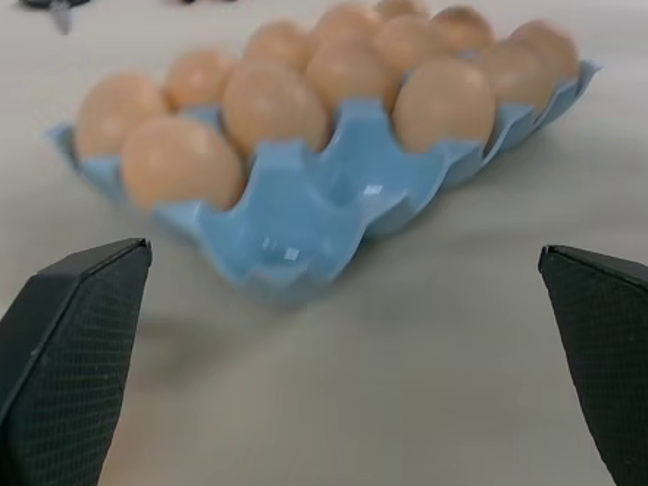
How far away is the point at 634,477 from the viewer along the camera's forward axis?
0.077 m

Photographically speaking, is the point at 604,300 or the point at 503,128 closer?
the point at 604,300

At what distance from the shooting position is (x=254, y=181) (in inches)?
7.88

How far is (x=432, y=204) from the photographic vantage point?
0.250 meters

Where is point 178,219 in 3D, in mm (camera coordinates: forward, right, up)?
(181, -46, 7)

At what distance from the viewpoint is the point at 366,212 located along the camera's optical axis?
18.5 cm

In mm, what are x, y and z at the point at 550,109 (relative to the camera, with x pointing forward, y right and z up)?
(274, 107, 64)

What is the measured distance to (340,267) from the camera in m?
0.179

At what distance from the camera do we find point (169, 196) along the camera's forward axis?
0.191 m

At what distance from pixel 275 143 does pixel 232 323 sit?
0.220 feet

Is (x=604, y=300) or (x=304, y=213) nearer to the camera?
(x=604, y=300)

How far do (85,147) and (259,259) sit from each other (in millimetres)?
84

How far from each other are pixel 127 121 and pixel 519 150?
184 millimetres

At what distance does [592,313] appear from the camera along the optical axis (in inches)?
3.48

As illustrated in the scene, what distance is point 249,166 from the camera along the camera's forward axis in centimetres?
21.3

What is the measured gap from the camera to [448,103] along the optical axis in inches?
9.04

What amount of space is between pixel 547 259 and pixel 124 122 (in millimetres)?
167

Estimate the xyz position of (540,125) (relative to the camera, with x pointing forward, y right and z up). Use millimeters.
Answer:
(291, 108, 59)

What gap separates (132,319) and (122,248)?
0.012 meters

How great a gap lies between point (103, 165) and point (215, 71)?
0.201ft

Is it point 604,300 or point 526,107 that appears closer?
point 604,300

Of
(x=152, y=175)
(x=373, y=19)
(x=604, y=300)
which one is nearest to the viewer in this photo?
(x=604, y=300)

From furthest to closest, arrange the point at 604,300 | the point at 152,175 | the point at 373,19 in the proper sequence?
the point at 373,19, the point at 152,175, the point at 604,300
